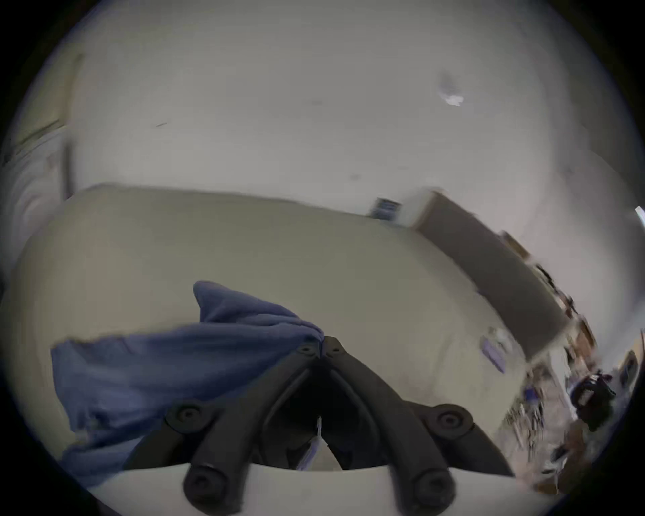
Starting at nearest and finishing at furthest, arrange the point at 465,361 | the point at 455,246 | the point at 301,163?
the point at 465,361, the point at 301,163, the point at 455,246

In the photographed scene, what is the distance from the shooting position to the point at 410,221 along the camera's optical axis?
4.075ft

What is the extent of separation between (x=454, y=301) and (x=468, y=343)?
0.203 meters

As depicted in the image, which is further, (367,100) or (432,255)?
(432,255)

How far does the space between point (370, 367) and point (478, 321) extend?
0.590 metres

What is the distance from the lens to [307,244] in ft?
2.021

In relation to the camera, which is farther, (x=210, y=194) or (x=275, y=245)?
(x=210, y=194)

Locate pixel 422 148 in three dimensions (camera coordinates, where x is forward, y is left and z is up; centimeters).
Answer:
(89.7, -58.1, 64.8)

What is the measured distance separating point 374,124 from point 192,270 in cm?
95.0

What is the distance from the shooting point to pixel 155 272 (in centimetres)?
31.3

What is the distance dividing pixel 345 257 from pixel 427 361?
401 millimetres

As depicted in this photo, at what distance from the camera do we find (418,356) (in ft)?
1.272

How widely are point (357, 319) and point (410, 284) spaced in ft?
1.006

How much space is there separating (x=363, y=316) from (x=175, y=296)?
1.378 feet

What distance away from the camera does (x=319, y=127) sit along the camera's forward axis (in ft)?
2.316

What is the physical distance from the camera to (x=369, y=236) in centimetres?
83.4

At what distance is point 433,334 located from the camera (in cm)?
46.3

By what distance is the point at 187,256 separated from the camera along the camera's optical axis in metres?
0.389

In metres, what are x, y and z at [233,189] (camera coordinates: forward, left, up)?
(0.766, 0.403, 0.311)

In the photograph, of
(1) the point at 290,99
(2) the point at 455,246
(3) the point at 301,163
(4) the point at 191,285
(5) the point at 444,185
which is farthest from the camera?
(5) the point at 444,185

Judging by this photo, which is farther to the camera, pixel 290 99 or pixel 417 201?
pixel 417 201

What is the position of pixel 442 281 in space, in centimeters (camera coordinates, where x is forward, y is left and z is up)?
(72.8, -52.5, -9.9)

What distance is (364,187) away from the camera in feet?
3.210
